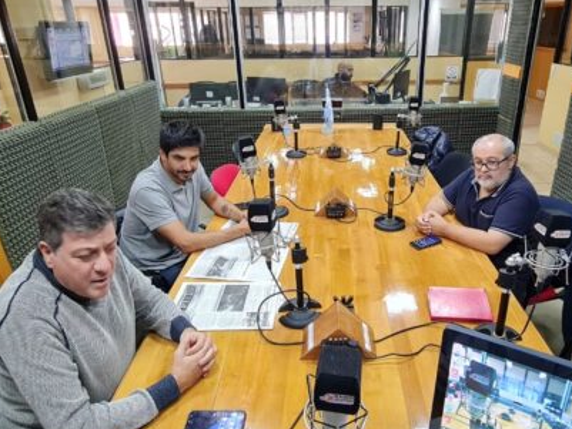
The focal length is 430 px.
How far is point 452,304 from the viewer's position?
1650mm

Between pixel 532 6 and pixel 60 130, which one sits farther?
pixel 532 6

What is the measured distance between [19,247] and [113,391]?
1698 mm

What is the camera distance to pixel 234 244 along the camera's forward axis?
225 centimetres

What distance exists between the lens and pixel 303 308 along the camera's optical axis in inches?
65.8

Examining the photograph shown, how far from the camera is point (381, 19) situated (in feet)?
20.2

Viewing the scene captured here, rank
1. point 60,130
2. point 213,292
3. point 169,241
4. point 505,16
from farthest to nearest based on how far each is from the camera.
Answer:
point 505,16 > point 60,130 > point 169,241 > point 213,292

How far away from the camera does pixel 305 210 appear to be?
8.70ft

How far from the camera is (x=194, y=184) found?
2.78 metres

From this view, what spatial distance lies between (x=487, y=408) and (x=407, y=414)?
0.30 metres

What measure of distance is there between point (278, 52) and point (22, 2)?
3.57 metres

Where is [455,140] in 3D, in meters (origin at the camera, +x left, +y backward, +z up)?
(-2.38, -5.68, 1.03)

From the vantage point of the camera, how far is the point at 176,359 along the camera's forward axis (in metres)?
1.42

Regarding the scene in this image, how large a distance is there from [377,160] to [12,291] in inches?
113

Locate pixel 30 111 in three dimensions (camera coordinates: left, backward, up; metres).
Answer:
(1.79, -3.23, 0.73)

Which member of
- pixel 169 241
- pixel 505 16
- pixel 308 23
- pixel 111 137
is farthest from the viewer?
pixel 308 23

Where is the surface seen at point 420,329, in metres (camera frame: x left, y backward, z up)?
(-0.51, -1.56, -0.43)

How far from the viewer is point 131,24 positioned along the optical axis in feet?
18.1

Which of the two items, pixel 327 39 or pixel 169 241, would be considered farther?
pixel 327 39

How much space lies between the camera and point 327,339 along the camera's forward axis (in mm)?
1393

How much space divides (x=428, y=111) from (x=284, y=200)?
3567 mm

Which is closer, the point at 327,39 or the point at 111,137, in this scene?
the point at 111,137

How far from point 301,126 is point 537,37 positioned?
300cm
